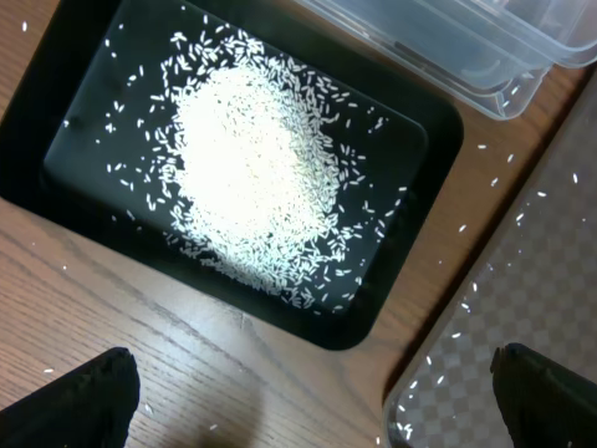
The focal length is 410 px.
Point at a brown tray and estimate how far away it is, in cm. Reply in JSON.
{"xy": [567, 293], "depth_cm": 32.0}
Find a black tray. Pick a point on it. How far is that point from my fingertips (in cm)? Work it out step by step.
Where the fingertips would meet: at (308, 367), depth ≈ 9.5 cm
Black tray: at (49, 176), depth ≈ 28.8 cm
Forward = object depth - fingertip depth = 28.8 - 9.5 = 19.3 cm
Right of the fingertips ≈ -18.9 cm
Down from the fingertips ≈ -6.9 cm
Distance = √(forward² + right² + down²) = √(19.3² + (-18.9)² + (-6.9)²) = 27.9 cm
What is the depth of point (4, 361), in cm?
29.4
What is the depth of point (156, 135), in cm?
29.2
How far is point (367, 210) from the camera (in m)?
0.306
